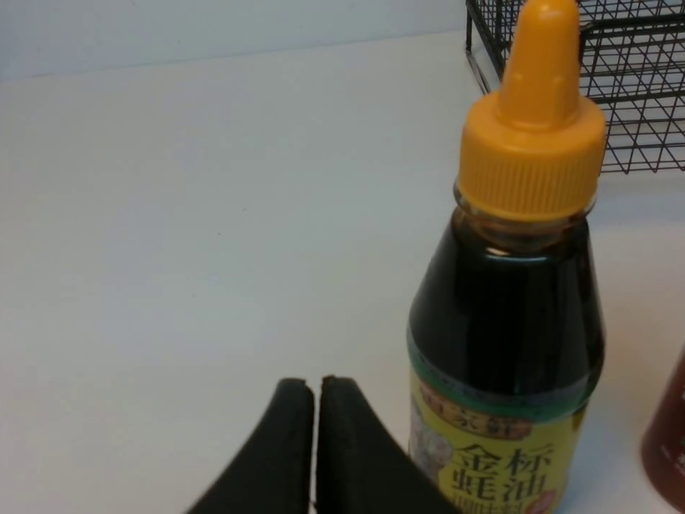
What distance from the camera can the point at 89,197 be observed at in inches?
15.95

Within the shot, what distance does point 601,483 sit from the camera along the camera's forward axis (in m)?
0.246

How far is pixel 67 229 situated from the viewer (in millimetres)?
381

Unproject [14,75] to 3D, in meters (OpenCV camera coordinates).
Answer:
(-0.288, -0.160, 0.554)

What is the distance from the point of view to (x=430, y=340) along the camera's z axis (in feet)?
0.582

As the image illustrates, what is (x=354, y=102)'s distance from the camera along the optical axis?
473 mm

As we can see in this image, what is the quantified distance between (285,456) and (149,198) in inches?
13.36

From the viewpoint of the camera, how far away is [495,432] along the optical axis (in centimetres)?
17.8

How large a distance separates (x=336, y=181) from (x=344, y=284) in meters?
0.092

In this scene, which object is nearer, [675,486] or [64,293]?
[675,486]

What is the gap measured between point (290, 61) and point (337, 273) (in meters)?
0.262

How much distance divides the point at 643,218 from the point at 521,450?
0.714 ft

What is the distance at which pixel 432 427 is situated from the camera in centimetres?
19.6

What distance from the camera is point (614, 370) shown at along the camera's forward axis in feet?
0.928

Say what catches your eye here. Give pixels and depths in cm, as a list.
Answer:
- dark bottle [514,322]: 15.9 cm

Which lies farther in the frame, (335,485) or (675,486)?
(675,486)

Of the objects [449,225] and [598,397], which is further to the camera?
[598,397]

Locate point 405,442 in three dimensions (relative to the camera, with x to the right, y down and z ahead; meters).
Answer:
(0.025, 0.075, 0.262)
